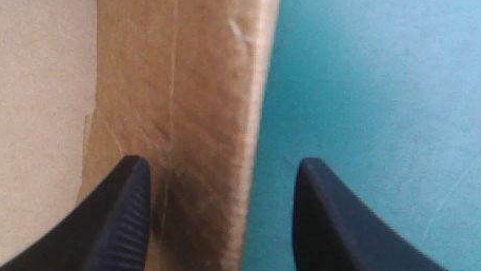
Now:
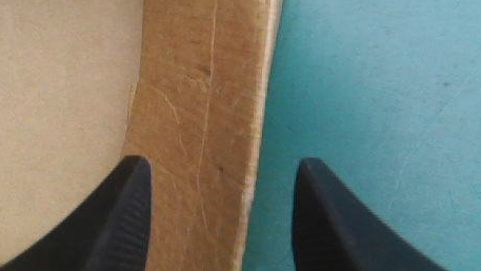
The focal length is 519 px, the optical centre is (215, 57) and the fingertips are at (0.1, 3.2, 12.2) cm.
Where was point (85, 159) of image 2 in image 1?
[22, 195]
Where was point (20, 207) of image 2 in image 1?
out of view
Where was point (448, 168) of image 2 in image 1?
out of view
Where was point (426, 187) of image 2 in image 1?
[463, 239]
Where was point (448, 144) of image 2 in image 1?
out of view
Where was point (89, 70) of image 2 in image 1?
[20, 80]
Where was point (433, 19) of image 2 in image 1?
out of view
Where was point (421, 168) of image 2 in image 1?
[458, 215]
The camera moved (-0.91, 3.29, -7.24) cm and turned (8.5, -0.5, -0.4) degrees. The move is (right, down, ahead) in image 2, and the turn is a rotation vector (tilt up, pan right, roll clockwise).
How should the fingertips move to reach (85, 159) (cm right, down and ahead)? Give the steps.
In image 1: (22, 195)
Lens distortion: small
With the camera's turn undone = (22, 195) rotated by (-8.5, 0.5, 0.4) degrees = (16, 279)
Disparity in y = 279 - 159 = 120 px
Pixels from centre = 279 - 57 = 222 px
Depth = (focal length × move down - pixels from centre × move ahead) / disparity = (519 × 3.29 - 222 × (-7.24)) / 120 = (1707.51 - (-1607.28)) / 120 = 3314.79 / 120 = 27.6 cm
Right of the camera = (x - centre x) × depth / focal length = (85 - 215) × 27.6 / 519 = -6.9 cm
Down from the camera = (y - centre y) × depth / focal length = (159 - 57) × 27.6 / 519 = 5.4 cm
Offset = (right, down, depth) - fingertips = (-6.9, 5.4, 27.6) - (0.1, 3.2, 12.2) = (-7.0, 2.2, 15.4) cm
Would closing now pinch that exact spot? no
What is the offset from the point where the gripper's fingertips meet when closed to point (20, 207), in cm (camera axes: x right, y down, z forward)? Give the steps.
In image 1: out of view, so can't triangulate
Estimated depth ≈ 28.2 cm
Right of the camera ≈ -10.5 cm
Down from the camera ≈ 8.0 cm
Offset = (right, down, depth) - fingertips = (-10.5, 8.0, 28.2) - (0.1, 3.2, 12.2) = (-10.6, 4.8, 16.0) cm
Would closing now pinch that exact spot? no
